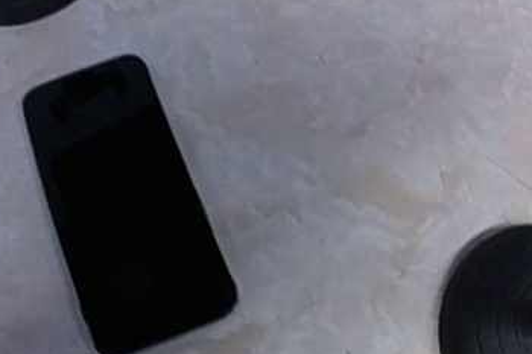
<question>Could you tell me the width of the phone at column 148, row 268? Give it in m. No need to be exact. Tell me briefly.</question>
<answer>The breadth of the phone at column 148, row 268 is about 0.07 metres.</answer>
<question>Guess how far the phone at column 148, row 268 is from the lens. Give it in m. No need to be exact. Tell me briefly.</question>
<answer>The depth of the phone at column 148, row 268 is 0.24 metres.</answer>
